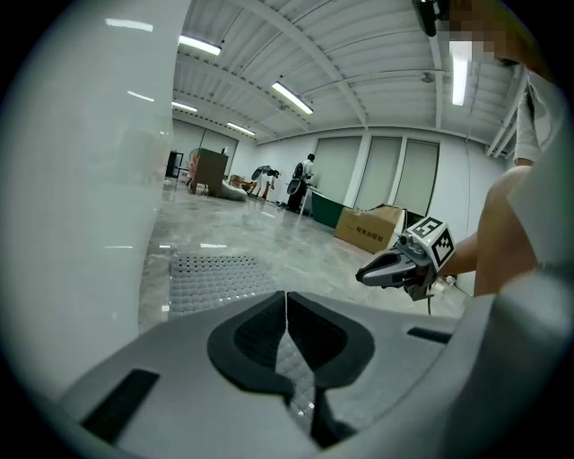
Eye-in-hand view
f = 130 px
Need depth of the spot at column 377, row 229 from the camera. Around 4.9 feet.
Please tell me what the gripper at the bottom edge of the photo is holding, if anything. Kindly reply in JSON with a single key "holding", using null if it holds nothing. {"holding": null}
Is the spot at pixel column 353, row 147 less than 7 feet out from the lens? No.
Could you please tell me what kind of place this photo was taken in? A large indoor workshop-like room
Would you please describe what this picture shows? A wide-angle view from a gripper shows a bright indoor room with a shiny floor, a cardboard box, another hand-held gripper with black-and-white markers on the right, and people in the background.
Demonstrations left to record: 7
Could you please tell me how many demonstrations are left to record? 7 demonstrations
